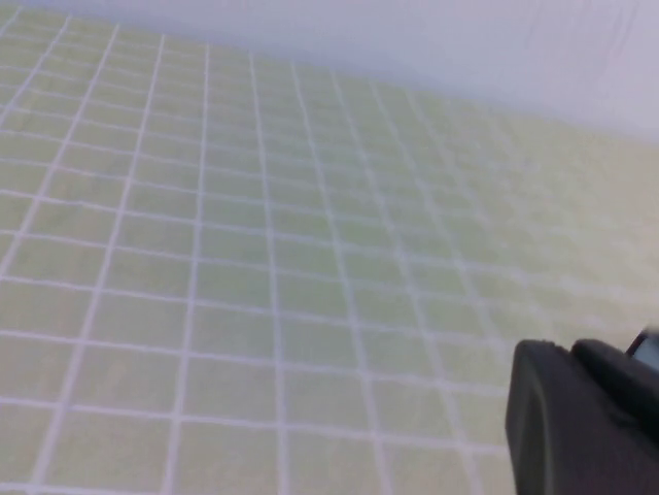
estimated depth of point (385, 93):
28 inches
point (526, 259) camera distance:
18 inches
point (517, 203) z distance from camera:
22 inches
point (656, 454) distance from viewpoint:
3 inches
